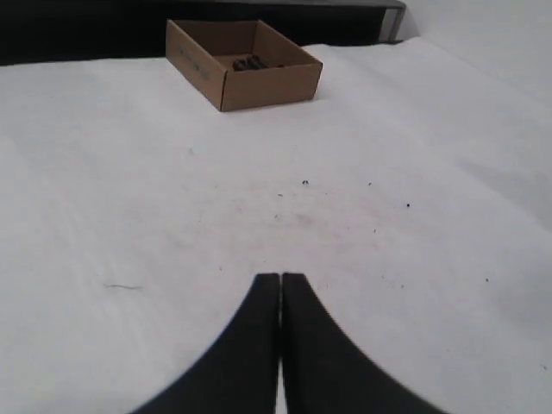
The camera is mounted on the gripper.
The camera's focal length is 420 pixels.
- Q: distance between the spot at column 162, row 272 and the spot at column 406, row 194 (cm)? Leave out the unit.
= 26.5
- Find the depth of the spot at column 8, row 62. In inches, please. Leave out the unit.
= 20.6
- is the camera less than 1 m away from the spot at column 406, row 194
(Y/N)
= Y
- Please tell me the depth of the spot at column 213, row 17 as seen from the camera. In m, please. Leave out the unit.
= 0.663
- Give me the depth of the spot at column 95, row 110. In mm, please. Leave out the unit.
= 440
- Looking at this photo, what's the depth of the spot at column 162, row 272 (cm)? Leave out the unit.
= 29.9
